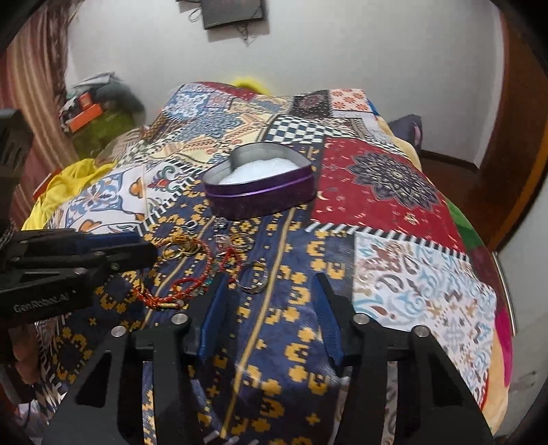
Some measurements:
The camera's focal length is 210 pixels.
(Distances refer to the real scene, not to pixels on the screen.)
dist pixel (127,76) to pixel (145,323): 194.7 centimeters
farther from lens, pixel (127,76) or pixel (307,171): Pixel (127,76)
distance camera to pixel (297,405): 7.4 centimeters
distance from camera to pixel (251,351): 9.7 centimeters
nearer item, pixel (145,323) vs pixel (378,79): Pixel (145,323)
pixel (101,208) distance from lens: 17.8 centimeters
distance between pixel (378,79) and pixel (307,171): 142.2 centimeters
